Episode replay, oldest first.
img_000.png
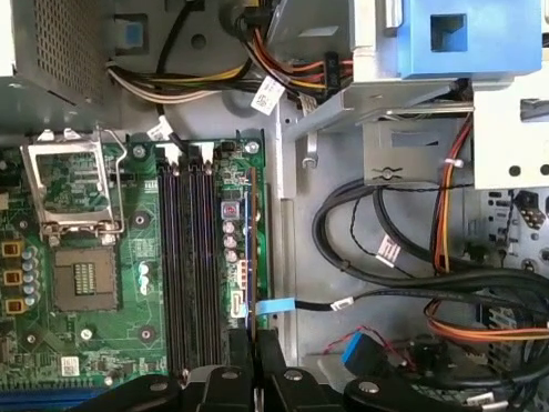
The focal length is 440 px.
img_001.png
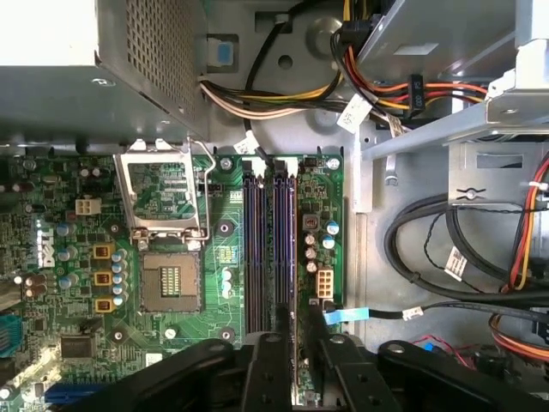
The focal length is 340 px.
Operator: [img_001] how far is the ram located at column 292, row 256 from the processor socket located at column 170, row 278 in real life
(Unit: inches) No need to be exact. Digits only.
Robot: 3
